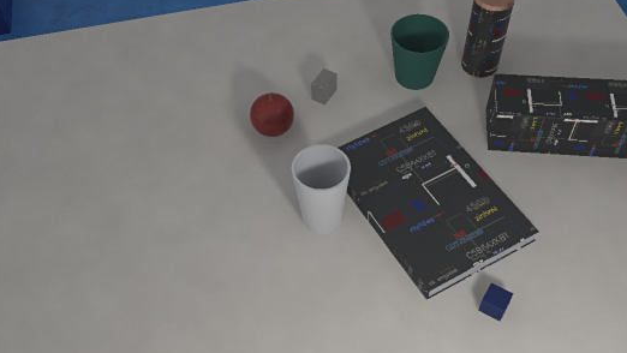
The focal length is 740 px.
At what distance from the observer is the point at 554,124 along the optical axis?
961mm

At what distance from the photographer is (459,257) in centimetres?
89.3

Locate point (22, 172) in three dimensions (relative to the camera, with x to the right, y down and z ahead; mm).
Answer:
(-402, -6, 1009)

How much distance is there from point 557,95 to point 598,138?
77 mm

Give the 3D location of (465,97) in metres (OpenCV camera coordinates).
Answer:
(0.218, -0.113, 1.073)

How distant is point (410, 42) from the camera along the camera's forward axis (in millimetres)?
1088

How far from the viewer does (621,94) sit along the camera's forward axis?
0.973 m

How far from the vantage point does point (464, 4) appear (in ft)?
3.912

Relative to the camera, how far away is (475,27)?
3.368 ft

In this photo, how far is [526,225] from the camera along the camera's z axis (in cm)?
91.8

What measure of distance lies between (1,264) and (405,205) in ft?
1.687

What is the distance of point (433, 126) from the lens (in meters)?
1.015

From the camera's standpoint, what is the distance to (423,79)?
1.064 metres

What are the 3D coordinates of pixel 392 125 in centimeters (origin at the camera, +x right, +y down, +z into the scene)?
(10.7, -7.0, 101.7)

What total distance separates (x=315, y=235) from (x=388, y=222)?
9.4 centimetres
